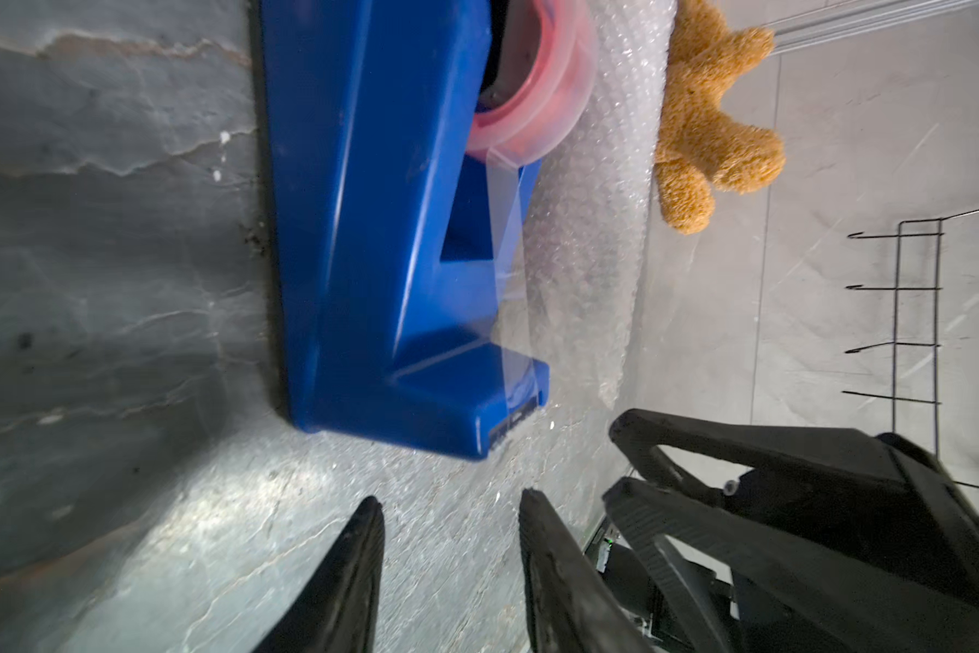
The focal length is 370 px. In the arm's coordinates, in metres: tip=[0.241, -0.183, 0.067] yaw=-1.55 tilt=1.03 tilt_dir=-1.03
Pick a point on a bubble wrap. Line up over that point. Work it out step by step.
Bubble wrap: at (587, 222)
Where the gripper would land: (324, 469)
Gap right in the picture ≈ 0.121 m
Gap up in the picture ≈ 0.093 m
Picture right, in the arm's axes = (cos(yaw), sin(yaw)) = (cos(-1.55), sin(-1.55)) = (0.021, -1.000)
Picture up, in the arm's axes = (-sin(yaw), cos(yaw)) = (1.000, 0.021)
Move = gap right * picture right + gap up * picture up = 0.121 * (0.021, -1.000) + 0.093 * (1.000, 0.021) = (0.096, -0.119) m
Goal = tip + move = (0.241, -0.183) + (0.096, -0.119) = (0.337, -0.302) m
Length of the move = sqrt(0.096^2 + (-0.119)^2) = 0.153 m
Lined up already (within 0.02 m)? 0.153 >= 0.02, so no
